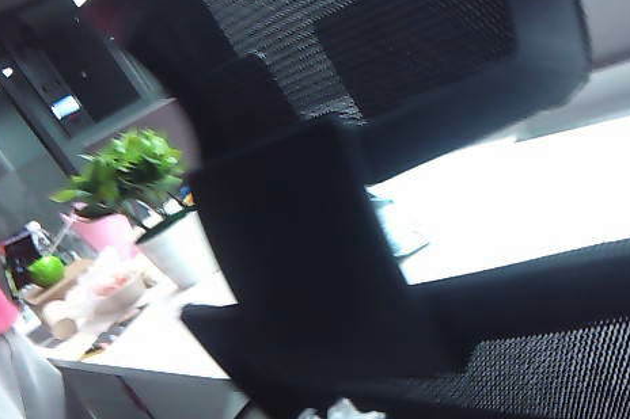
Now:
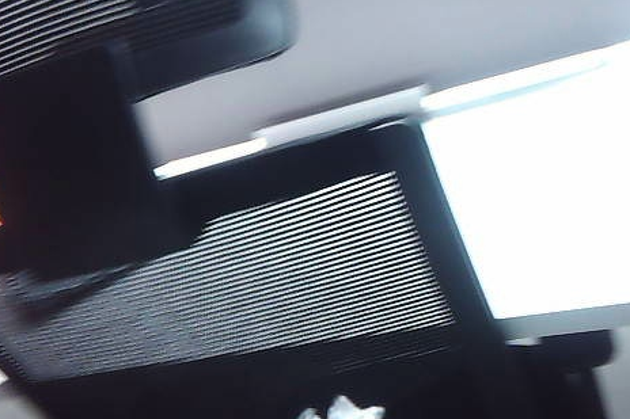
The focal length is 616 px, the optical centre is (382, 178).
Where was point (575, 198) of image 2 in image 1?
out of view
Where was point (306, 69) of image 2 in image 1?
hidden
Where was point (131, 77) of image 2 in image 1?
[369, 158]
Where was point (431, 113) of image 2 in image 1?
out of view
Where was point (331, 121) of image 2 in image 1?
[615, 80]
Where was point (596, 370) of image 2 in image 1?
out of view
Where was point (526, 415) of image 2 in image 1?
out of view
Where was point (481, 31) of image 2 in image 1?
out of view
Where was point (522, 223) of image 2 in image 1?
out of view
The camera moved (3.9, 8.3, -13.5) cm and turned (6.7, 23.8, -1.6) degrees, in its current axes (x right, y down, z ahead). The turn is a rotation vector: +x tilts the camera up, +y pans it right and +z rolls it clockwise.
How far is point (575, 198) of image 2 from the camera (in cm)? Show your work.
In image 1: out of view, so can't triangulate
Depth by eye: about 68.3 cm
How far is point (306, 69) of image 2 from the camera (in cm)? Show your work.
In image 1: hidden, so can't triangulate
Depth by eye: about 121.6 cm
